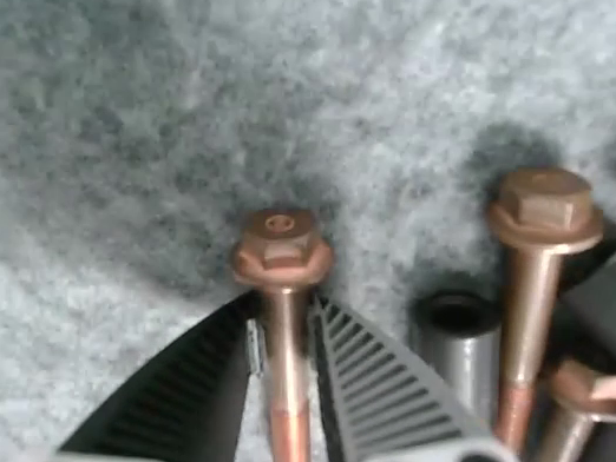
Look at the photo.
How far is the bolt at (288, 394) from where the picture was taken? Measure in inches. approx. 4.8in
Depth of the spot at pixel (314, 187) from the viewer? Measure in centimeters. approx. 10.7cm
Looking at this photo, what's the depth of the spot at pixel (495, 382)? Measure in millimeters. approx. 121mm
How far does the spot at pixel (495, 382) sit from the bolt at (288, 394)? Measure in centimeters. approx. 4.7cm
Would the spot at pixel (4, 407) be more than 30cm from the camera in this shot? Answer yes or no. no
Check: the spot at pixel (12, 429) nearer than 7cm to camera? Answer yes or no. no
